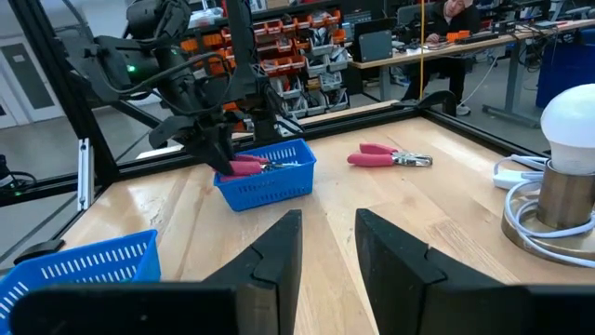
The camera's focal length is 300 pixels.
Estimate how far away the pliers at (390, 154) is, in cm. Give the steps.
True span ≈ 12.3 cm
Edge pixels: (350, 154), (425, 154)
Apparent span = 425 − 350 = 75 px
Distance from the camera = focal length × true span ÷ apparent span = 300 × 12.3 ÷ 75 = 49.2 cm
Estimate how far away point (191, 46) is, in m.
2.430
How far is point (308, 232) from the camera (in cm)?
38.5
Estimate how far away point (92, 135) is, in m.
0.615
